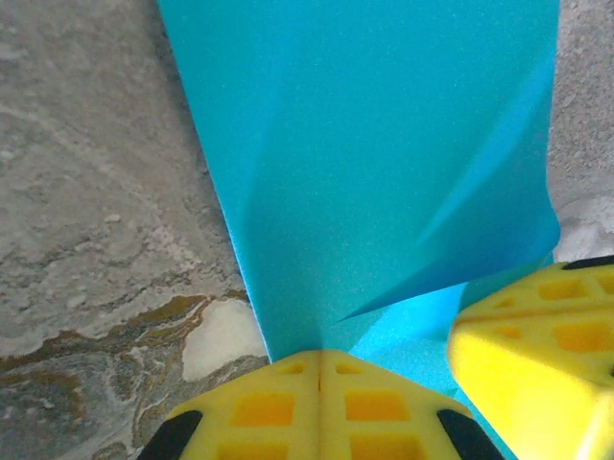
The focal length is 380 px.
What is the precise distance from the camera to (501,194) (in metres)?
0.107

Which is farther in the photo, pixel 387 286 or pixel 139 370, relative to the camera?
pixel 387 286

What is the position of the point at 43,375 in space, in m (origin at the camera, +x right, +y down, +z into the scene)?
(-0.046, 0.025, 0.063)

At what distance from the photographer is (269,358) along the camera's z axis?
0.086 metres

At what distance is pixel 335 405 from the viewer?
0.210 feet

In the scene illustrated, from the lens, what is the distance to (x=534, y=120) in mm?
104

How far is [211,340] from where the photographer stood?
7.7 cm

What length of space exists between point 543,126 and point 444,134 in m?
0.039

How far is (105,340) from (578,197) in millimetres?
147

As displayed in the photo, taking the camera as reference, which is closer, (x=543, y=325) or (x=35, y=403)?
(x=35, y=403)

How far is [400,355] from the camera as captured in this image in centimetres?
10.7

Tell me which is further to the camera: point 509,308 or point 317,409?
point 509,308

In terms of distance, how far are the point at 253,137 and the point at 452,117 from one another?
0.050 metres

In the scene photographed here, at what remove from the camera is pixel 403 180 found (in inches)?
3.47

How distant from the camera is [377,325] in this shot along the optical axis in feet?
0.325

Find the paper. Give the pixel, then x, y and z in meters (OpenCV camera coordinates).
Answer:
(384,172), at (0.016, -0.013, 0.085)

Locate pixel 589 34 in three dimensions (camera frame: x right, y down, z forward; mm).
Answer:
(78, -55, 104)

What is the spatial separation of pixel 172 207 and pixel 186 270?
0.041ft
